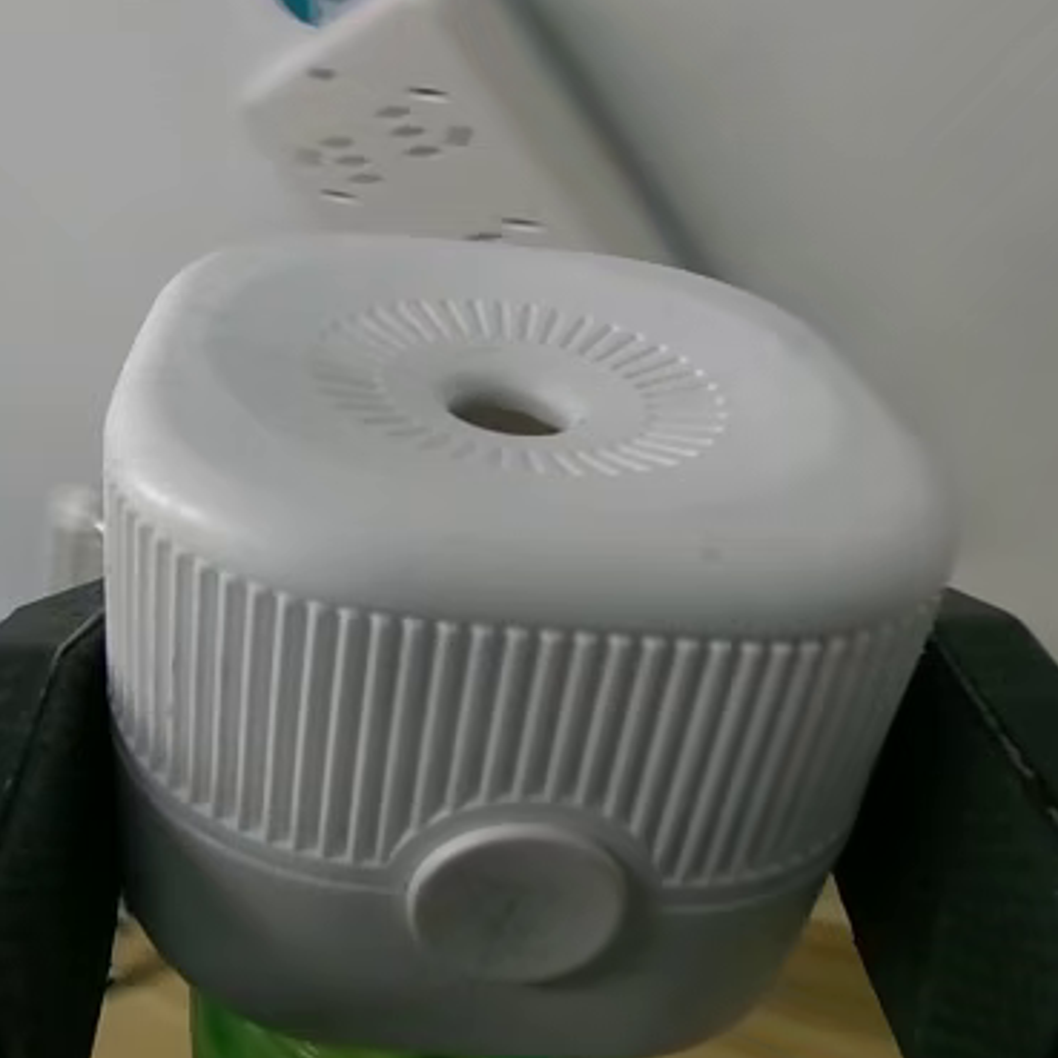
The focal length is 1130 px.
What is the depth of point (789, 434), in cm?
7.6
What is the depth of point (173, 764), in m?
0.070
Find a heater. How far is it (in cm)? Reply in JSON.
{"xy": [523, 572], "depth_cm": 6.1}
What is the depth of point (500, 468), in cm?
6.8
